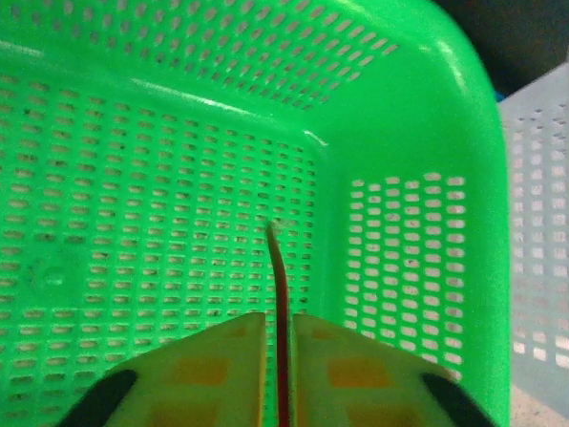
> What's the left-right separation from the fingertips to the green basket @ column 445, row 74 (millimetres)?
78 mm to the right.
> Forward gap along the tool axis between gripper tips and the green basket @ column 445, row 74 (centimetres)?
11.6 cm.
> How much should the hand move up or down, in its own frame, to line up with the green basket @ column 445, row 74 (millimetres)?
45 mm up.
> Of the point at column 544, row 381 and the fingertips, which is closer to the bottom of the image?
The point at column 544, row 381.
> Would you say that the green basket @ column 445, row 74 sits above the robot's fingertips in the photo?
Yes.
